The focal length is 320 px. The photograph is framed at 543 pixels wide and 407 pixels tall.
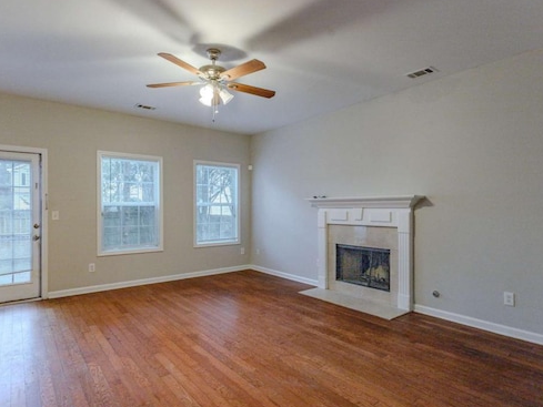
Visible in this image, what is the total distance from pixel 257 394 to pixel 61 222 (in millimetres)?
3912

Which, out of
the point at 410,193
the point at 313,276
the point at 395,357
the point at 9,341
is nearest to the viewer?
the point at 395,357

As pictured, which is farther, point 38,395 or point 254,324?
point 254,324

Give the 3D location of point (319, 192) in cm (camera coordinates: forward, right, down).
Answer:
(508, 77, -17)

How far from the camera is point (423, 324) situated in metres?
3.31

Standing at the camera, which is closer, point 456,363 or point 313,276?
point 456,363

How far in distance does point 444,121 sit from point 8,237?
18.2 ft

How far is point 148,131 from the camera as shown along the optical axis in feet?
17.5

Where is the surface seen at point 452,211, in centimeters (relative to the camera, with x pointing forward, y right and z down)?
(345, 199, 9)

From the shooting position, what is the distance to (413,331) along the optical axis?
123 inches

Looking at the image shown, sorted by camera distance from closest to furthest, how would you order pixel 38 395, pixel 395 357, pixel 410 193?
pixel 38 395 → pixel 395 357 → pixel 410 193

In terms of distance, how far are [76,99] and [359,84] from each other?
3705 mm

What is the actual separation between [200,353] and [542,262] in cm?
316

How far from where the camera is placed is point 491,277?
3.12m

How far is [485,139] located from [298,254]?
3.19 metres

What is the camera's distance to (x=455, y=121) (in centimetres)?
344

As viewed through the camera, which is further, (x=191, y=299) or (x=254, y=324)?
(x=191, y=299)

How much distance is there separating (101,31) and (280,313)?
10.7ft

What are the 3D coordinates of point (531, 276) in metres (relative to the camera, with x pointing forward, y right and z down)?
(2.86, 2.41, 0.68)

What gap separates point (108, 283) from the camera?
4.93m

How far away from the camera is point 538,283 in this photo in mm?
2820

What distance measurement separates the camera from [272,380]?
226 centimetres

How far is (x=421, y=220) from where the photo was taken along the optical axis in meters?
3.72
